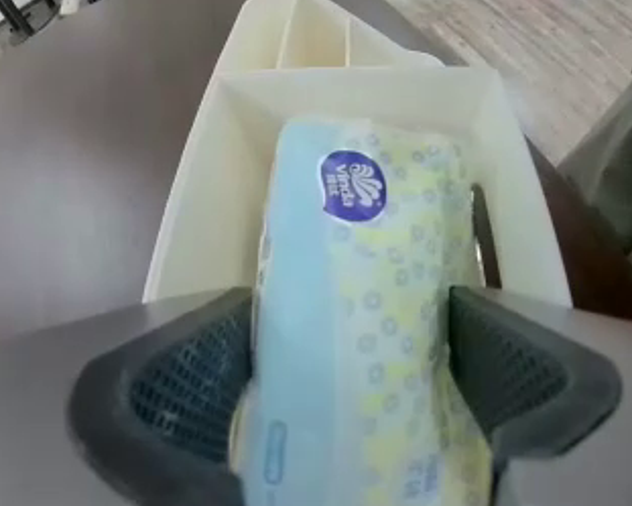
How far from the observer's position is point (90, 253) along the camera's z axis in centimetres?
22.9

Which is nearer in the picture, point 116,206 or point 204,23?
point 116,206

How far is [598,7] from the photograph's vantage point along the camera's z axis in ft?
3.40

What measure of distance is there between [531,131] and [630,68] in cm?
93.8

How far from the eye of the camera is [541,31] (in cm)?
105.1

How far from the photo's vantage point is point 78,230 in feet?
0.77

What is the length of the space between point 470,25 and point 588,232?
5.088 feet

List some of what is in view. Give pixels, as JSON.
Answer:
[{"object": "cream divided container", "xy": [316, 37]}]

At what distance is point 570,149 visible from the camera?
0.91m

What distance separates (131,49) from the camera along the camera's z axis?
29.2 centimetres

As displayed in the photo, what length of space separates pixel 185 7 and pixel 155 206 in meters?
0.29

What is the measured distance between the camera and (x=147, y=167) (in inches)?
9.53

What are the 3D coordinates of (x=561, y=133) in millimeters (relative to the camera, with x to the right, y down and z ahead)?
(988, -412, 933)

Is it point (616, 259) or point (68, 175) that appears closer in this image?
point (616, 259)

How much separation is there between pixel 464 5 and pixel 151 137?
1770 mm

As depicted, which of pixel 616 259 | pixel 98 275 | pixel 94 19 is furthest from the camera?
pixel 94 19

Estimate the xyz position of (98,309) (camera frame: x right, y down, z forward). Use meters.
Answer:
(-0.159, 0.051, 0.216)

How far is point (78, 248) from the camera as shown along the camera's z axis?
0.23 meters
